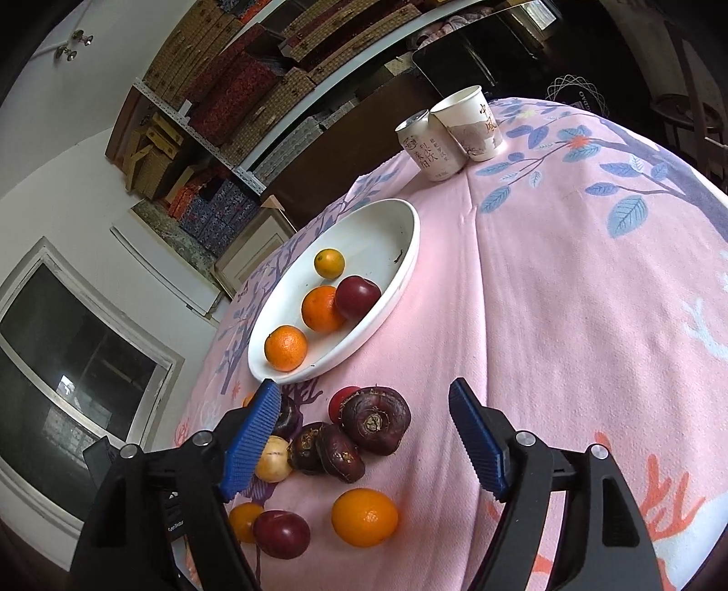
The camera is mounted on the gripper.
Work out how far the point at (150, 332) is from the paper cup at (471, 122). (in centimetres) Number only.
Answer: 155.8
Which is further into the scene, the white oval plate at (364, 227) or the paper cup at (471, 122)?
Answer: white oval plate
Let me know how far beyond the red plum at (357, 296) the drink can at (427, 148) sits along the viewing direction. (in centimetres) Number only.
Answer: 7.0
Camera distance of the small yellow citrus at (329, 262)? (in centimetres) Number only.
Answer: 32.8
